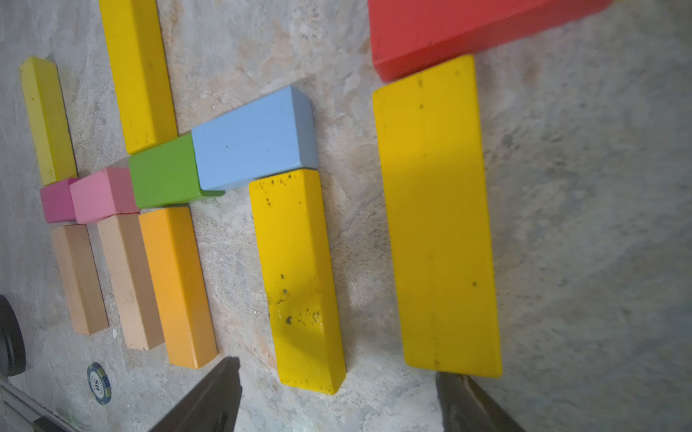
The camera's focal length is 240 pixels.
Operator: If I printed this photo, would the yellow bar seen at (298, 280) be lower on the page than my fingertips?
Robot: No
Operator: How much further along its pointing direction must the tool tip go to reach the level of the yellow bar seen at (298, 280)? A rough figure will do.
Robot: Roughly 2 centimeters
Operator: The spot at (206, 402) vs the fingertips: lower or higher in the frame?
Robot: Lower
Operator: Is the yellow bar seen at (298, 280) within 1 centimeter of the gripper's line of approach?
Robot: No
